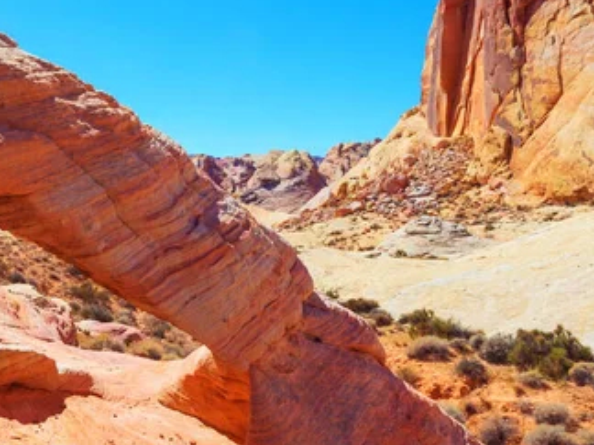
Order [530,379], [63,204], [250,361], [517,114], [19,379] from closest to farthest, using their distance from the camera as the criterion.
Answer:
[63,204]
[250,361]
[19,379]
[530,379]
[517,114]

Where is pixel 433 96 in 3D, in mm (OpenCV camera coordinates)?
(13712, -12504, 57257)

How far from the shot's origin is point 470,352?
17406mm

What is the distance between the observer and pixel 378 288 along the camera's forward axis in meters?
25.6

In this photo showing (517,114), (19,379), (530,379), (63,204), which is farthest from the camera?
(517,114)

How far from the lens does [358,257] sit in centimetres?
3197

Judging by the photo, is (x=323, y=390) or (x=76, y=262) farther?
(x=323, y=390)

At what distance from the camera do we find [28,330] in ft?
45.2

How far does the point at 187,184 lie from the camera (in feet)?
19.2

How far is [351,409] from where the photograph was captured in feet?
20.8

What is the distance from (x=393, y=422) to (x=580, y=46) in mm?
40424

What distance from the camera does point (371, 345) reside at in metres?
7.01

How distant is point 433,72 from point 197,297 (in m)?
55.3

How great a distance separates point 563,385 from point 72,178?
14.2m

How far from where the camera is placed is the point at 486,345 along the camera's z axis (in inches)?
690

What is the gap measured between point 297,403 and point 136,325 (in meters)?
16.8

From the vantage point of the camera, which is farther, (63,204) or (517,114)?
(517,114)

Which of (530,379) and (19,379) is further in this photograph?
(530,379)

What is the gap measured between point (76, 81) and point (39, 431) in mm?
4820

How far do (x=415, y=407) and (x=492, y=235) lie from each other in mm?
27516

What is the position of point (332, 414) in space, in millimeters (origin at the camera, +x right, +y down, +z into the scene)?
(407, 2186, 6204)

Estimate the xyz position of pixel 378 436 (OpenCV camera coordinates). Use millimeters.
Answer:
(954, 2507, 6358)

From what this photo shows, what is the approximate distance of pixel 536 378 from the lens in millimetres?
14927
